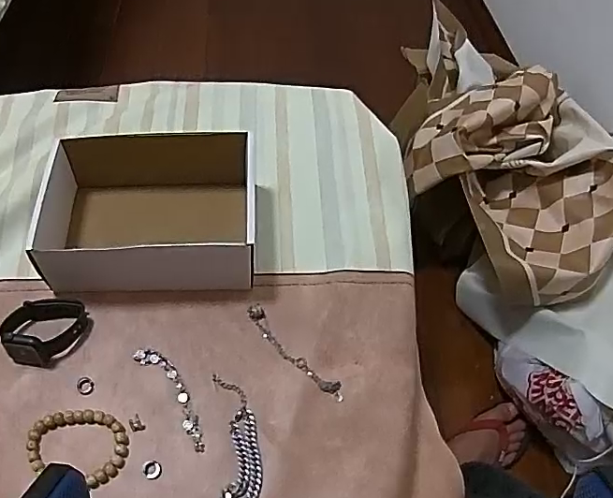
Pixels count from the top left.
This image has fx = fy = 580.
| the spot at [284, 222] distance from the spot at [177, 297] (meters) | 0.122 |
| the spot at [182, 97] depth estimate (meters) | 0.611 |
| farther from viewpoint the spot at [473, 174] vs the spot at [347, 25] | spot at [347, 25] |
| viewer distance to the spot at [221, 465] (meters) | 0.409 |
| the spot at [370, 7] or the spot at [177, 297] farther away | spot at [370, 7] |
